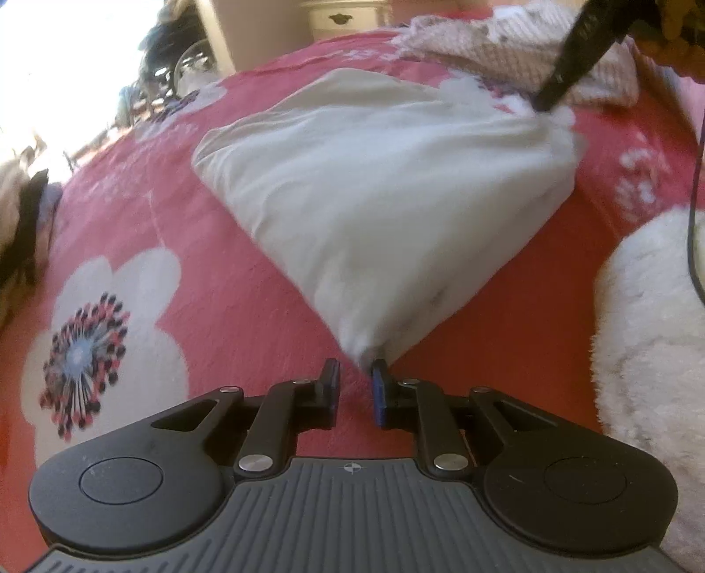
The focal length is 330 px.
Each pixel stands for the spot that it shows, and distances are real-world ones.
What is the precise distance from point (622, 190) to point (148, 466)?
0.387 metres

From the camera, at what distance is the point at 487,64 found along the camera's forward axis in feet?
1.177

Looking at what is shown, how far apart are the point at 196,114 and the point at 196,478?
570mm

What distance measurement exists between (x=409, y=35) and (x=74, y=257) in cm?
60.0

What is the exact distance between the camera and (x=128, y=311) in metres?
0.230

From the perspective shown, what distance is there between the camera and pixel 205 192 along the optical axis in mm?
307

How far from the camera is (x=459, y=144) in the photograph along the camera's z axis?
208 mm

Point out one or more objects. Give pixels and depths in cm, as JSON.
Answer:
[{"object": "white garment", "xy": [379, 185], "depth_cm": 18.9}, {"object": "red flowered bedspread", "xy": [229, 282], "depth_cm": 23.0}]

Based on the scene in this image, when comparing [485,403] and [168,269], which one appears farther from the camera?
[168,269]

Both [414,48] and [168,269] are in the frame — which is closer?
[168,269]

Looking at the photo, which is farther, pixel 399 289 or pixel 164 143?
pixel 164 143

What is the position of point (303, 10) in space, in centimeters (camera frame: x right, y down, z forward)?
(-24.5, -128.2, 109.2)

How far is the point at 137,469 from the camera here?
0.181 feet

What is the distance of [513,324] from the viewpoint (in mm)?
184

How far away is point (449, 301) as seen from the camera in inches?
6.71

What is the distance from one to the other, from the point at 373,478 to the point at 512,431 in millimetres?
39

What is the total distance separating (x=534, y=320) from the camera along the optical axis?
7.19 inches

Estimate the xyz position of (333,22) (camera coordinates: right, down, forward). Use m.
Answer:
(-0.093, -1.073, 1.001)
